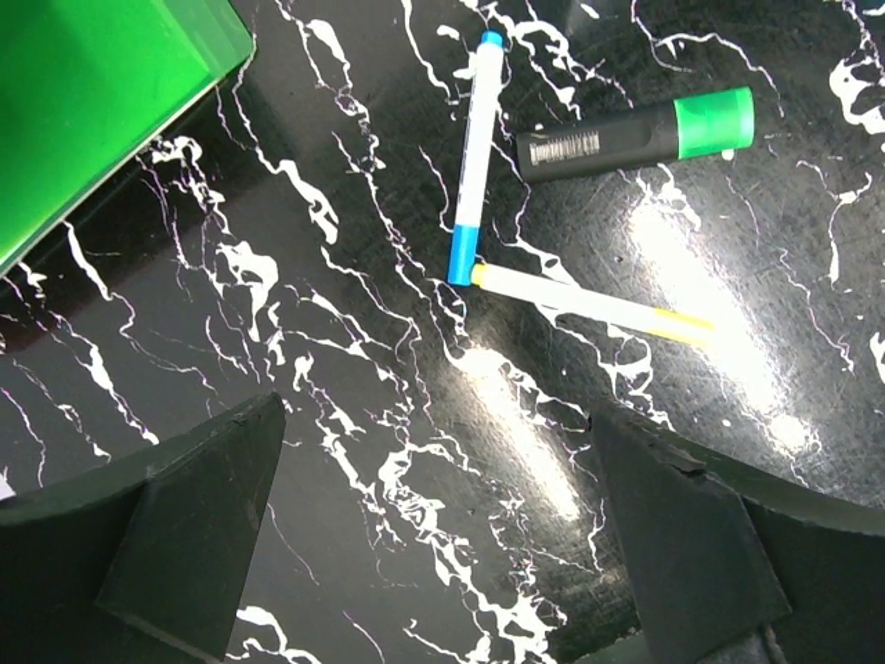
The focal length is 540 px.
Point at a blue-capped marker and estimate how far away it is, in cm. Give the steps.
Pixel: (490, 54)
Endpoints: (461, 284), (492, 32)
Span in pixels = sqrt((492 - 461)**2 + (284 - 32)**2) = 254 px
True span ~ 12.2 cm
Distance = focal length * true span / span in pixels = 540 * 12.2 / 254 = 25.9 cm
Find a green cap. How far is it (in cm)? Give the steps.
Pixel: (716, 121)
Endpoints: (678, 129), (754, 115)
Span in pixels = sqrt((754 - 678)**2 + (129 - 115)**2) = 77 px
True span ~ 3.3 cm
Distance = focal length * true span / span in pixels = 540 * 3.3 / 77 = 23.1 cm
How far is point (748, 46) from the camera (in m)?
0.248
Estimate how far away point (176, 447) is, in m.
0.101
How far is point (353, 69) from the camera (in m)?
0.281
